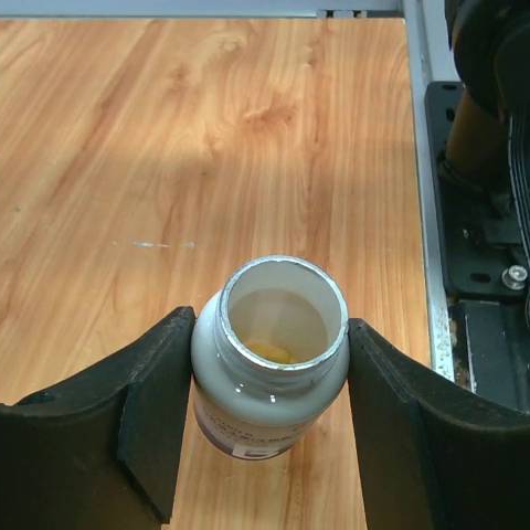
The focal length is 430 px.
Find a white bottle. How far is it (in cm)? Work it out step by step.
Position in the image: (279, 308)
Endpoints: (192, 357), (348, 357)
Size in pixels = 348 - 192 = 156 px
Real size: about 4.5 cm
Depth = focal length * real size / size in pixels = 430 * 4.5 / 156 = 12.4 cm
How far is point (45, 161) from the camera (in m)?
0.334
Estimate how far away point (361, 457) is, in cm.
12.0
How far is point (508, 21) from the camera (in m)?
0.183
